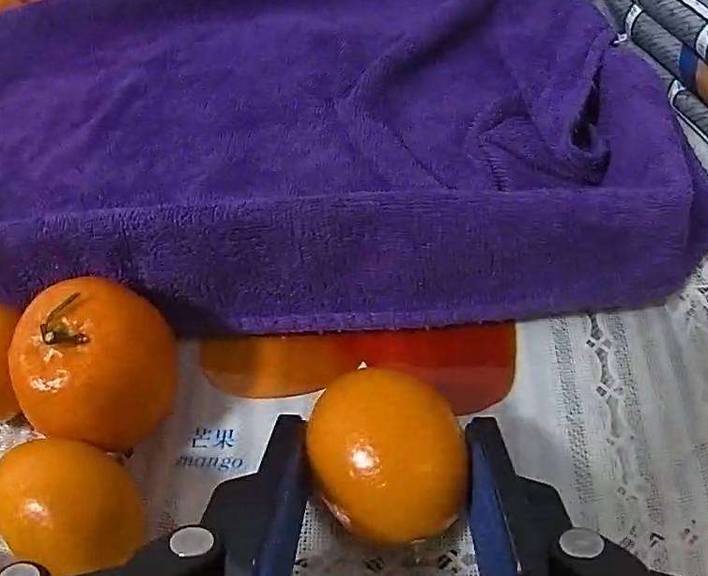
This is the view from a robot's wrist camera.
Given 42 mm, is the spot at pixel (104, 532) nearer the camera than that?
no
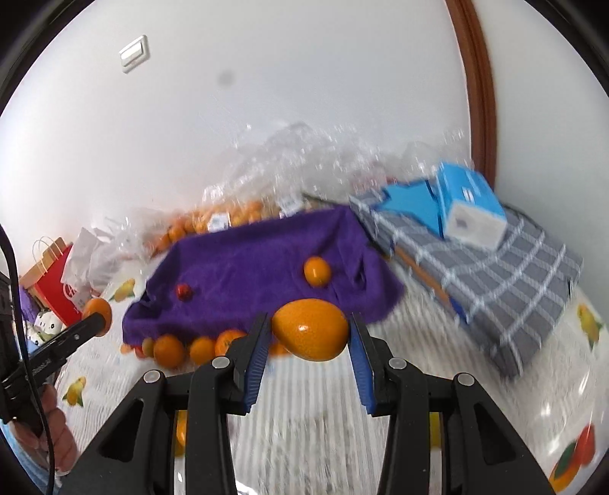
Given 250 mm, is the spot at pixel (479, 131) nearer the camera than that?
no
